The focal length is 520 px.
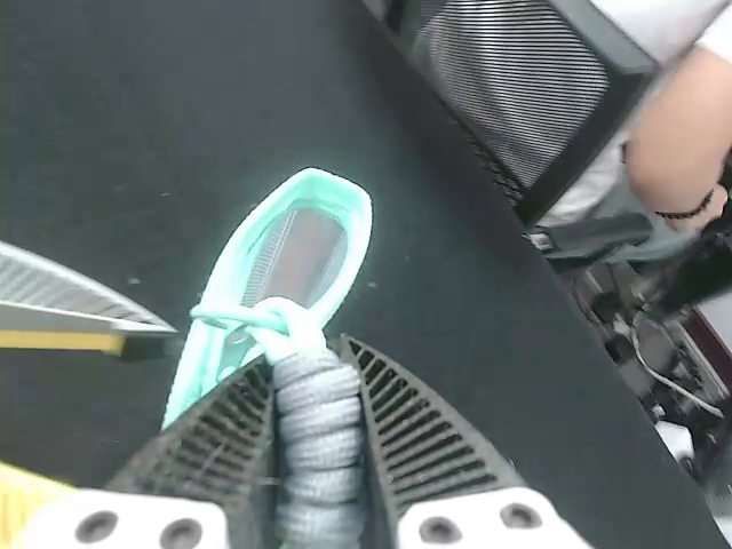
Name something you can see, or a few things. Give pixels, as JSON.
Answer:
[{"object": "pouch", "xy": [292, 245]}, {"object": "grey braided zip-pull cord", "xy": [311, 435]}]

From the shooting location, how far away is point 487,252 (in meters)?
0.51

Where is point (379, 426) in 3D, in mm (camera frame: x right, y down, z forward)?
(4, 29, 95)

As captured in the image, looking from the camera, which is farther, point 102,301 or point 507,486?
point 102,301

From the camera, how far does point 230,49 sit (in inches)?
18.99

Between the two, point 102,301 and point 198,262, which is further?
point 198,262

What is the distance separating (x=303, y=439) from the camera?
10.1 centimetres

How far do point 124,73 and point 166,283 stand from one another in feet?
0.62

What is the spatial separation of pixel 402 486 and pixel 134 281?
1.063 feet

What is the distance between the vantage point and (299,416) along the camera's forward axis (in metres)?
0.10

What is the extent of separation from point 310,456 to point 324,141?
1.351ft

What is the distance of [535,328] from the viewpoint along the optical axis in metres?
0.49

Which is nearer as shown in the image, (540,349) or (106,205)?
(106,205)

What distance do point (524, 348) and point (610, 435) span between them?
110 mm

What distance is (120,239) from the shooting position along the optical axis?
0.37 meters

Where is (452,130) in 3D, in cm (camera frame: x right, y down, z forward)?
(9.9, -14.5, 55.6)

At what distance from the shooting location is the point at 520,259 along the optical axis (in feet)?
1.70

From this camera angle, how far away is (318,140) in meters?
0.48
